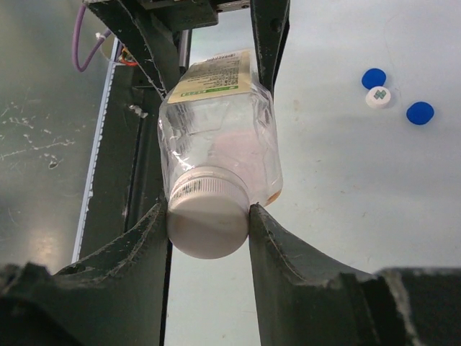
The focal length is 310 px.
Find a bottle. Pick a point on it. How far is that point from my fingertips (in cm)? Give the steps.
Where the fingertips would meet: at (208, 210), depth ~ 14.9 cm
Bottle: at (225, 111), depth ~ 18.1 cm
Ahead = object depth - fingertip depth = 18.1 - 14.9 = 3.2 cm
Right of the fingertips ~ 1.0 cm
Down from the fingertips ~ -5.4 cm
Distance = sqrt(ahead**2 + right**2 + down**2) = sqrt(3.2**2 + 1.0**2 + (-5.4)**2) = 6.4 cm
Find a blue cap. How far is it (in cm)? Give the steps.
Pixel: (374, 78)
Edges: (362, 80), (386, 75)
Size in the image = sqrt((386 - 362)**2 + (80 - 75)**2) = 25 px
Actual size ~ 3.3 cm
Depth = focal length * actual size / size in the image = 310 * 3.3 / 25 = 40.9 cm
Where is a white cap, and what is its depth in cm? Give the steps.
Pixel: (208, 210)
Edges: (208, 166), (208, 258)
Size in the image = 258 - 166 = 92 px
Actual size ~ 4.4 cm
Depth = focal length * actual size / size in the image = 310 * 4.4 / 92 = 14.8 cm
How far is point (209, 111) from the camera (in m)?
0.18
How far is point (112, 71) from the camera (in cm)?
50.8
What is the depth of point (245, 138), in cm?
17.8
